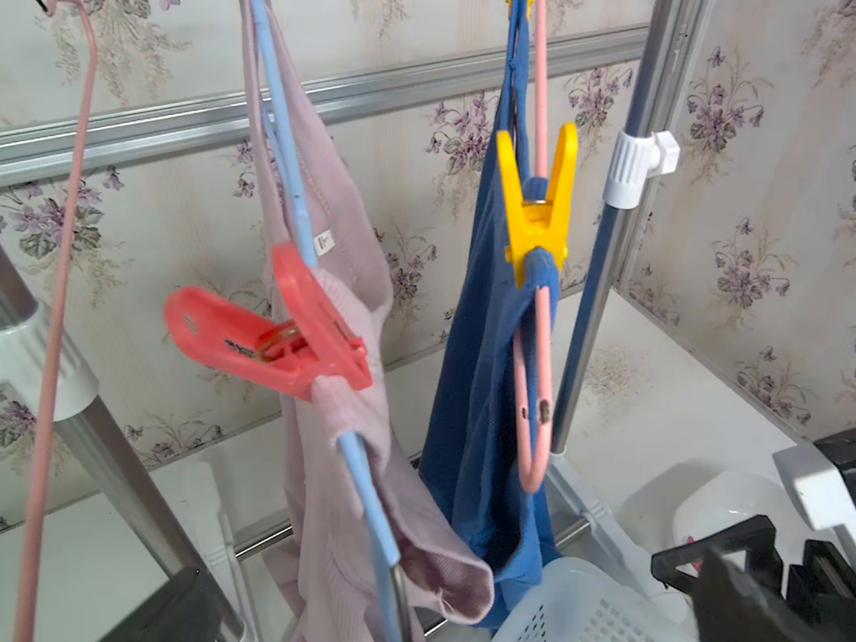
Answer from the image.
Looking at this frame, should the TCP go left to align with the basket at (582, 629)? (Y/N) N
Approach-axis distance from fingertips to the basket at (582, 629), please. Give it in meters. approximately 0.218 m
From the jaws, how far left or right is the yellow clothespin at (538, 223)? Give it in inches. right: 1.0 in
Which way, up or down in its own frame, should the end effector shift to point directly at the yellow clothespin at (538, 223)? up
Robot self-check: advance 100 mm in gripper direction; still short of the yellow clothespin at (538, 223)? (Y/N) N
